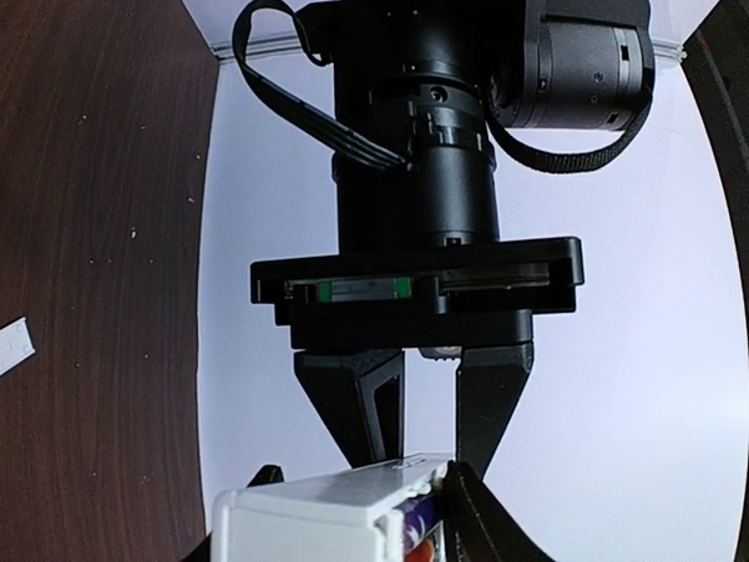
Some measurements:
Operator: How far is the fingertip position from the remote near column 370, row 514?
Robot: Approximately 2.2 inches.
